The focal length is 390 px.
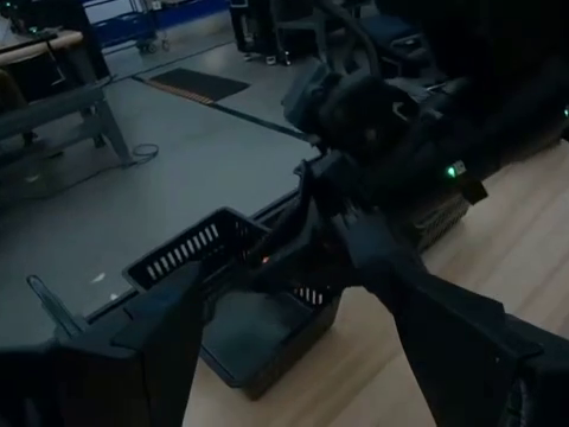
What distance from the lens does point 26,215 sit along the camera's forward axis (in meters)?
2.185

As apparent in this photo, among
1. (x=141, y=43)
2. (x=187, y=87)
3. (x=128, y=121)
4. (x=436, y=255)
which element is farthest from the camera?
(x=141, y=43)

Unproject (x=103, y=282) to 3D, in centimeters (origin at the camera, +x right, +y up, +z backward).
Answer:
(-76.5, -29.3, -160.0)

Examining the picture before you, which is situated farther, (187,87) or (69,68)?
(187,87)

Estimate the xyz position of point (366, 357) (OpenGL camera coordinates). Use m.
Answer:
(0.059, -0.103, -0.275)

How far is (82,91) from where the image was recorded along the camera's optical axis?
221.8cm

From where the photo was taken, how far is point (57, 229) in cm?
200.1

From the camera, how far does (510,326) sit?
7.3 cm

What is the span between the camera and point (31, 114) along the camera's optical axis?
2076 mm

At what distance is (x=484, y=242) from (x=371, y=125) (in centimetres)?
22.6

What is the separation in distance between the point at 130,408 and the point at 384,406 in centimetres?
22.4

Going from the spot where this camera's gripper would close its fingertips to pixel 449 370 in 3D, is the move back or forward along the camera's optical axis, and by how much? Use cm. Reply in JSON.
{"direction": "back", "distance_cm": 2.8}

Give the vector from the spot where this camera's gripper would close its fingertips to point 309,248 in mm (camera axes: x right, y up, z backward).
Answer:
(6, 0, -109)

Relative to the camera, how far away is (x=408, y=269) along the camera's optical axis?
10.5 centimetres

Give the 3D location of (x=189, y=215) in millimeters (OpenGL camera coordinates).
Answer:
(-485, -9, -1938)

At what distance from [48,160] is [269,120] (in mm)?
1685

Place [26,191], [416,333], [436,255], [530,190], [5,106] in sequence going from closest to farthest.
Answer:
[416,333]
[436,255]
[530,190]
[5,106]
[26,191]

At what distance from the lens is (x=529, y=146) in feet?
0.643

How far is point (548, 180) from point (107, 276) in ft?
5.380

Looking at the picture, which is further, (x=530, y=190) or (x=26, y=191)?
(x=26, y=191)

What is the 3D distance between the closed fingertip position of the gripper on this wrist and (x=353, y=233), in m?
0.067

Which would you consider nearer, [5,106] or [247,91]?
[5,106]

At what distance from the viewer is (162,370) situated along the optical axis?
0.248 ft

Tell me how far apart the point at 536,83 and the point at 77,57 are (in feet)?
8.196

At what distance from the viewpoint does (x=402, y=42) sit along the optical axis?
2235mm

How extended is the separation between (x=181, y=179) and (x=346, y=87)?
218.4 cm

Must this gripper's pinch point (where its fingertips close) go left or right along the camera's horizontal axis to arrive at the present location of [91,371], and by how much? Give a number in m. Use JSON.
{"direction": "left", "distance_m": 0.033}
